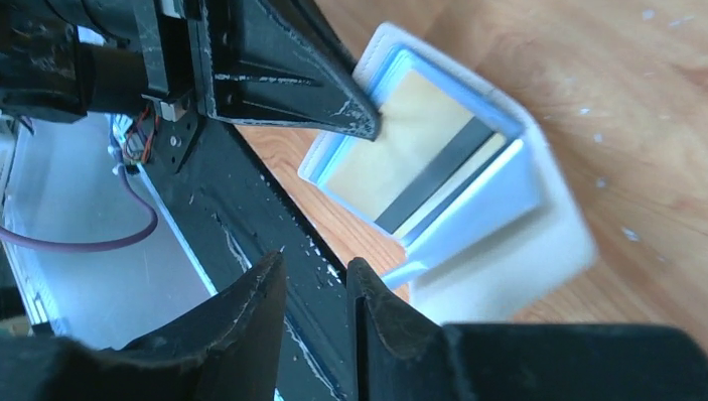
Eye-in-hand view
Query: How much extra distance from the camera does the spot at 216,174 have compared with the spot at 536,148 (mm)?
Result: 181 mm
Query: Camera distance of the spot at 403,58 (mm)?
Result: 193 mm
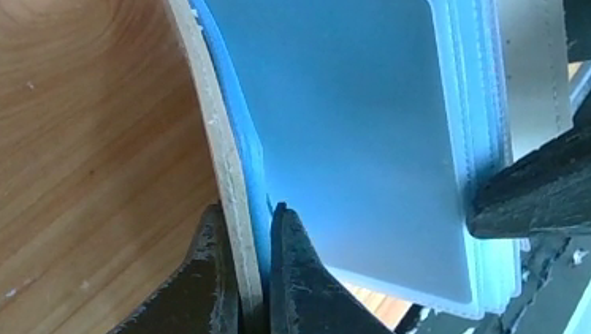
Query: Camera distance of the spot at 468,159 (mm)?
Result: 135 mm
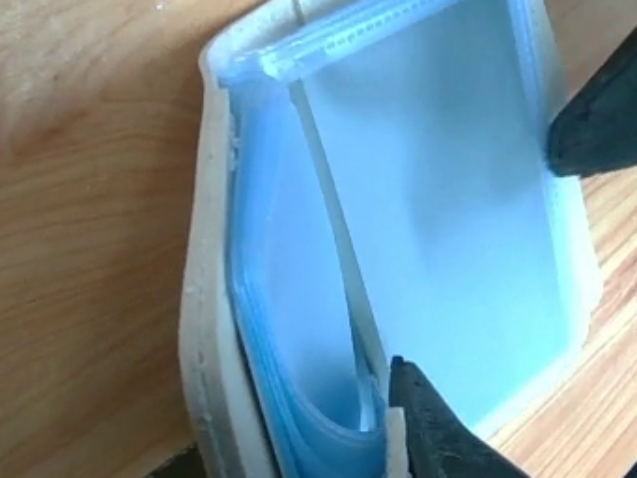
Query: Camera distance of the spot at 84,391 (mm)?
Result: 128 mm
